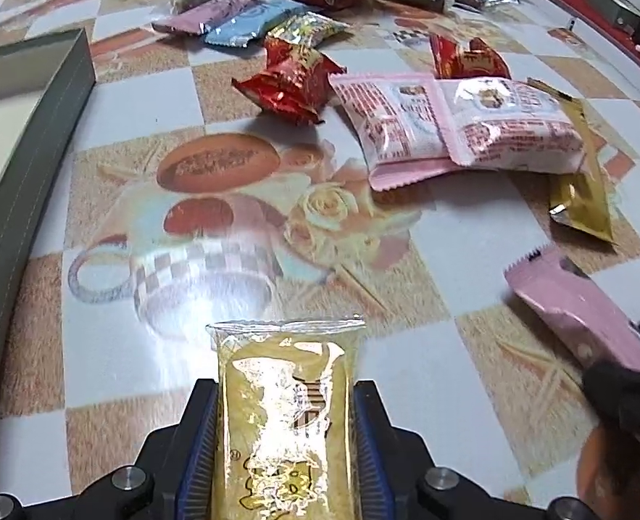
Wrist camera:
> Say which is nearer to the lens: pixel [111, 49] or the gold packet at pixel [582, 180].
The gold packet at pixel [582, 180], I think.
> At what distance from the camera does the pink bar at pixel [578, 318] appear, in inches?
Somewhere near 5.3 inches.
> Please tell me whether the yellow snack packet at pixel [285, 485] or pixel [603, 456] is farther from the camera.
Looks like pixel [603, 456].
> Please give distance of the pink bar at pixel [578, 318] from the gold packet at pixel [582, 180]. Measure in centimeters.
Looks like 7.7 centimeters.
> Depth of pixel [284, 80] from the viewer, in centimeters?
Its depth is about 18.5 centimeters.
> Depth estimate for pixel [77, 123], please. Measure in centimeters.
It's about 19.9 centimeters away.
